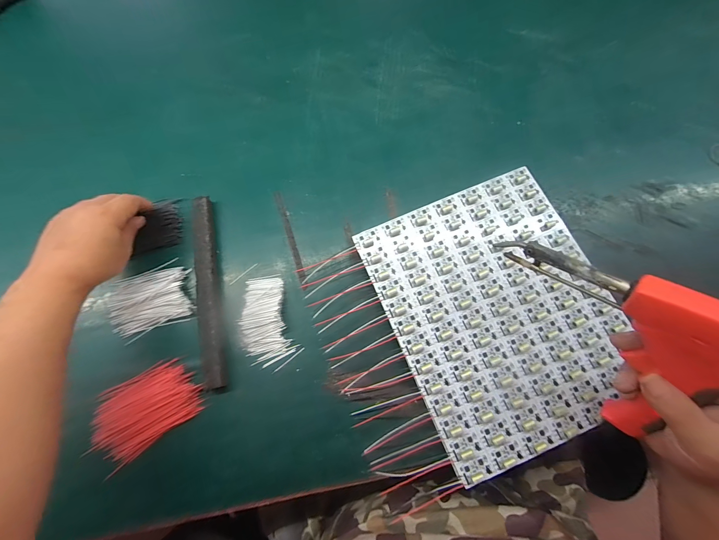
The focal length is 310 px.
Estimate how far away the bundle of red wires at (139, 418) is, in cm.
33.8
